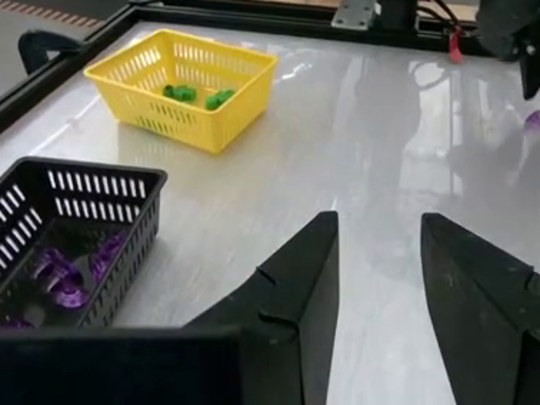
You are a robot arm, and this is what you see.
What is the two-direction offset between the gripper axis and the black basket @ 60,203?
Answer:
left: 222 millimeters / down: 100 millimeters
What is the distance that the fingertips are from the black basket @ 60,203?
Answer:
325 millimeters
